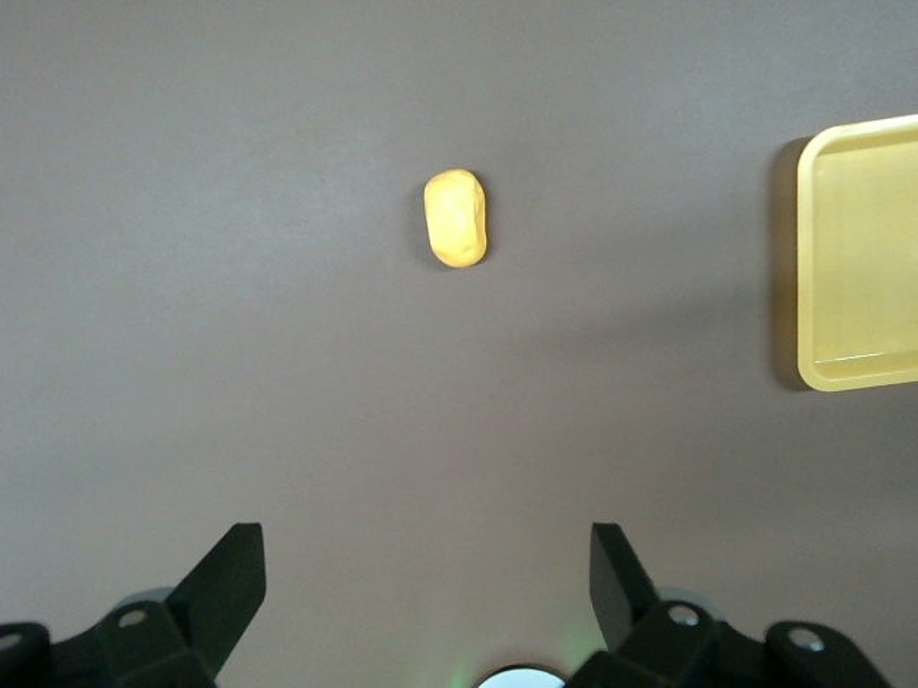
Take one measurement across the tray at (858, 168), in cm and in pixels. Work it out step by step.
Physical span ≈ 25.7 cm
Edge pixels: (857, 123), (857, 387)
Apparent span = 387 - 123 = 264 px
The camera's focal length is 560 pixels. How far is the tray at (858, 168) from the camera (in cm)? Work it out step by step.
Distance = focal length · physical span / apparent span = 560 · 25.7 / 264 = 54.5 cm
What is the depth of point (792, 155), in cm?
53.6
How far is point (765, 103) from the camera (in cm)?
52.7
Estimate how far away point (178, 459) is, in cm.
63.2
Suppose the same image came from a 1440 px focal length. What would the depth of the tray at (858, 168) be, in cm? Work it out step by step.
Distance = focal length · physical span / apparent span = 1440 · 25.7 / 264 = 140.2 cm
